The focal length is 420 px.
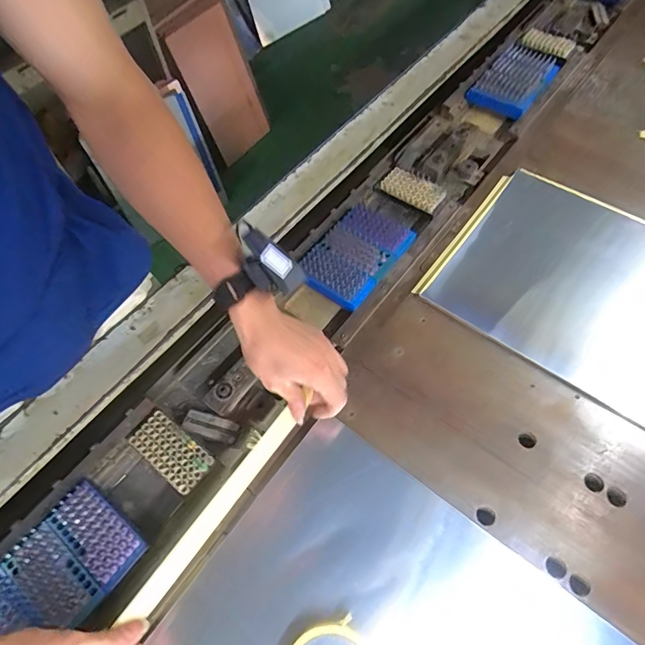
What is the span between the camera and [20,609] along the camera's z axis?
423 millimetres

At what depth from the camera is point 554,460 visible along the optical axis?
497 millimetres

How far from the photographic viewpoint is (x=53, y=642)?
1.104 ft

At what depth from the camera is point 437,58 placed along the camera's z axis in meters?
0.842

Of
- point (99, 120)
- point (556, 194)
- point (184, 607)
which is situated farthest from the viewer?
point (556, 194)

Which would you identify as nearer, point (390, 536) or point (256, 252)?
point (256, 252)

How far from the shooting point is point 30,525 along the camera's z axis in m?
0.483

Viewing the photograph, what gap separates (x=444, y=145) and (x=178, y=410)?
0.660 m

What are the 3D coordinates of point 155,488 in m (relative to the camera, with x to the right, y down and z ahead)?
(-0.210, 0.209, 0.530)

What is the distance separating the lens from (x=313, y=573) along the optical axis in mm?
449

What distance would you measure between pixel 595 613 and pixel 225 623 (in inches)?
14.56

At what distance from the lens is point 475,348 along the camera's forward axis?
1.878ft

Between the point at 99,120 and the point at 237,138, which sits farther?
the point at 237,138

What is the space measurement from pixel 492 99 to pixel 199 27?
138.4 centimetres

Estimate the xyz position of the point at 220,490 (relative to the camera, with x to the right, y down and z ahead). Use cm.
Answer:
(-12.3, 20.1, 50.7)

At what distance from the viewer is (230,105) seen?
1.854 m

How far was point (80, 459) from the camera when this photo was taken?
0.509 meters

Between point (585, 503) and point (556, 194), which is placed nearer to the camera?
point (585, 503)

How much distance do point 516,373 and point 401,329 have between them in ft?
0.518

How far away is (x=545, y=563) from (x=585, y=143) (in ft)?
2.453

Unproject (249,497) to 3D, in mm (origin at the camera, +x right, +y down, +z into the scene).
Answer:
(-85, 204, 491)

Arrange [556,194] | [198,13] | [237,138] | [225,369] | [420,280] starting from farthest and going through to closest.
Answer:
[237,138], [198,13], [556,194], [420,280], [225,369]

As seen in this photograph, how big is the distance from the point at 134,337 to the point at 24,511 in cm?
23.1
